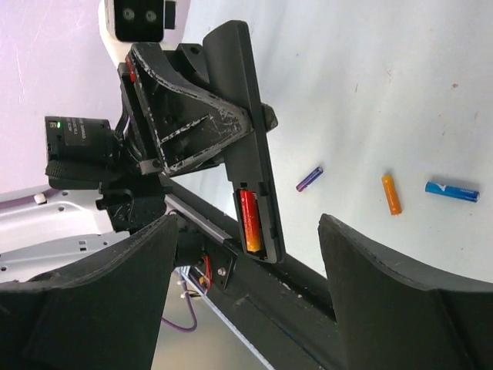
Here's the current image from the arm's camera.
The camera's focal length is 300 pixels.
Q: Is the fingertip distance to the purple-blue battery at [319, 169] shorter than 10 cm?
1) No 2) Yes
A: 1
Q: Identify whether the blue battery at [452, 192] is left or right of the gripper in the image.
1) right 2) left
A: 1
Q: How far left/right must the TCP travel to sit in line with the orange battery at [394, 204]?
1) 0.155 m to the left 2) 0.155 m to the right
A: 2
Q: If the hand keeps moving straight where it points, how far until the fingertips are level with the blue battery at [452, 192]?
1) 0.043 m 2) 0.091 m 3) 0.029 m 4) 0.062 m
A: 2
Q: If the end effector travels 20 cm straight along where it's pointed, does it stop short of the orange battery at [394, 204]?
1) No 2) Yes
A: 1
